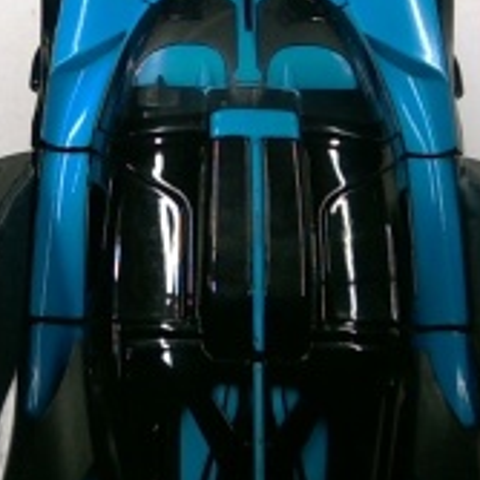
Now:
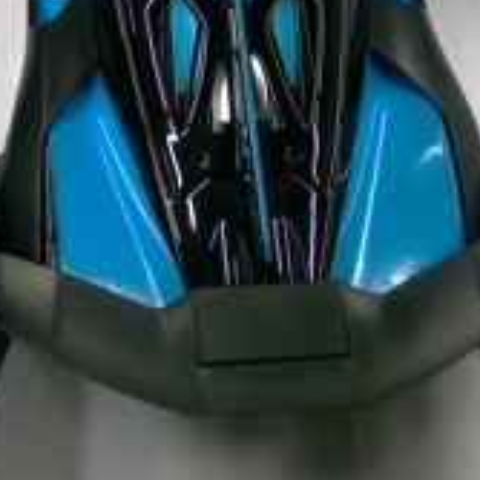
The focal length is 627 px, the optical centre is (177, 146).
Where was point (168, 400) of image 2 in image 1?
out of view
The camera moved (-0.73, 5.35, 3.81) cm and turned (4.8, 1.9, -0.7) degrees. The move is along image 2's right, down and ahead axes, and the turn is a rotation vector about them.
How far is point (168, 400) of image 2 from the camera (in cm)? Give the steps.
In image 1: out of view, so can't triangulate
Depth by eye ≈ 6.0 cm
